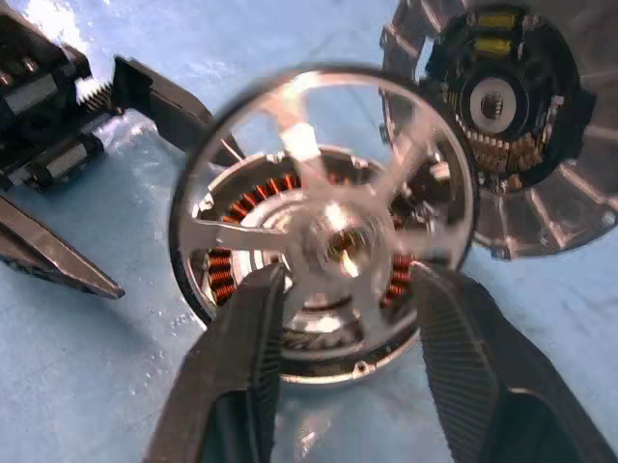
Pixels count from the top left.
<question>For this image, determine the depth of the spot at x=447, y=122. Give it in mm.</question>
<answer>I'd say 92 millimeters.</answer>
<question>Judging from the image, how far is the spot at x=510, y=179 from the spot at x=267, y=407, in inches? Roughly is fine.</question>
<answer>That's roughly 4 inches.</answer>
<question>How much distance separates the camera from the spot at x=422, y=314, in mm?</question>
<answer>Somewhere near 93 millimeters.</answer>
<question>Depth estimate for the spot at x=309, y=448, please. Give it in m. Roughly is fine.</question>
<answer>0.13 meters, roughly.</answer>
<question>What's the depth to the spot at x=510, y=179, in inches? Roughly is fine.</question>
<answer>About 4 inches.</answer>
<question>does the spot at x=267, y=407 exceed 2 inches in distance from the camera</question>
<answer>Yes</answer>
